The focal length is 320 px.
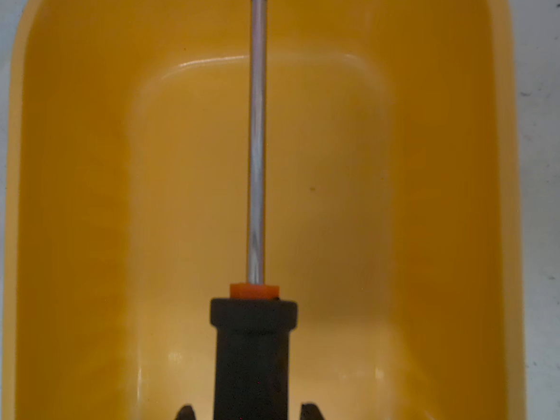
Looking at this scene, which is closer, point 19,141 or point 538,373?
point 19,141

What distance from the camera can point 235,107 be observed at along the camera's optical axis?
0.556ft

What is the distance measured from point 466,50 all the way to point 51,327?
17.6cm

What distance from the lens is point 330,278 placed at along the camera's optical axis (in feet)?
0.542

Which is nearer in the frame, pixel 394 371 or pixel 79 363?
pixel 79 363

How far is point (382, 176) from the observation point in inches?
6.52

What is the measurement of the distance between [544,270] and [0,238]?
0.940 feet

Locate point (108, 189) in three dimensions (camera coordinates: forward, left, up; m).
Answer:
(0.155, 0.087, 0.009)

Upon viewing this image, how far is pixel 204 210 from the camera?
0.542ft

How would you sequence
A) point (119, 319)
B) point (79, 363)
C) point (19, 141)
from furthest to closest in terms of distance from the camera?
1. point (119, 319)
2. point (79, 363)
3. point (19, 141)

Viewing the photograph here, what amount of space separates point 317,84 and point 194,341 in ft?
0.456

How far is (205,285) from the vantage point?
16.2 centimetres

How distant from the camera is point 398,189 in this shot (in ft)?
0.527

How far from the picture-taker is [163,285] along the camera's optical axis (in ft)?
0.529

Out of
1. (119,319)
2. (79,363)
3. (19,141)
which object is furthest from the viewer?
(119,319)

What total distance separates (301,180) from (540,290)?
4.73 inches

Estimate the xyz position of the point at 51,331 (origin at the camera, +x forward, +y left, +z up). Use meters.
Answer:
(0.117, 0.091, -0.045)

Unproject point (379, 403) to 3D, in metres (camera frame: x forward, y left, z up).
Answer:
(0.157, -0.048, -0.089)

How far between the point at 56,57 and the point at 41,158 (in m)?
0.038

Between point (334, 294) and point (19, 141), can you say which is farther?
point (334, 294)

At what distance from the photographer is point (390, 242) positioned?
162mm

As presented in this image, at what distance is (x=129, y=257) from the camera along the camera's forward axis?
16.1cm
